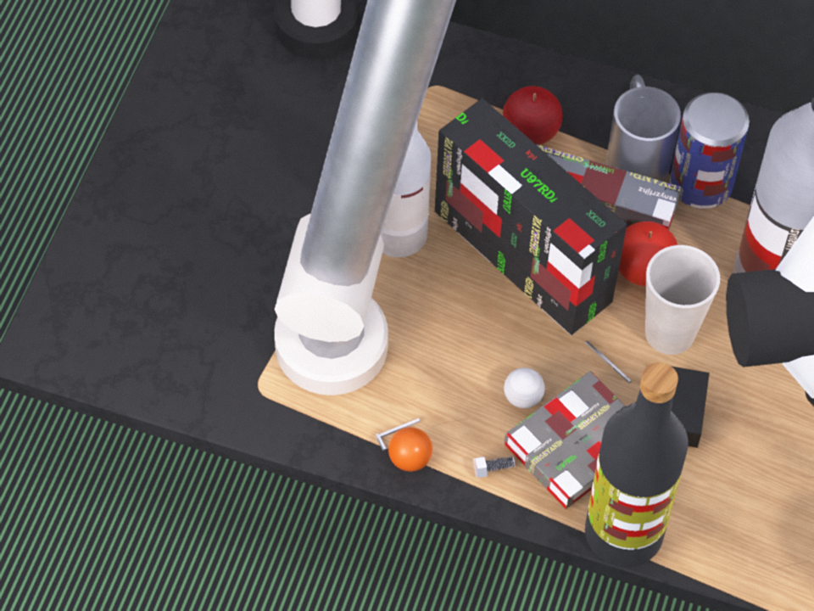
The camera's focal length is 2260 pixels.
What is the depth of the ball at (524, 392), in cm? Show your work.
Actual span ~ 3.9 cm
Edges: (524, 367), (524, 407)
Span in the image = 407 - 367 = 40 px
Distance = focal length * actual span / span in the image = 2260 * 3.9 / 40 = 220.3 cm
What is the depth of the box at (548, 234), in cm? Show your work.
Actual span ~ 23.8 cm
Edges: (438, 134), (613, 293)
Span in the image = sqrt((613 - 438)**2 + (293 - 134)**2) = 236 px
Distance = focal length * actual span / span in the image = 2260 * 23.8 / 236 = 227.9 cm
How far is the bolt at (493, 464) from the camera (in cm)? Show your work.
Actual span ~ 4.1 cm
Edges: (474, 468), (514, 461)
Span in the image = sqrt((514 - 474)**2 + (468 - 461)**2) = 41 px
Distance = focal length * actual span / span in the image = 2260 * 4.1 / 41 = 226.0 cm
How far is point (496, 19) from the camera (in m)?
2.74
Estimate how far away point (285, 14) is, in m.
2.43
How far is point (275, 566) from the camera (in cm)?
285.8
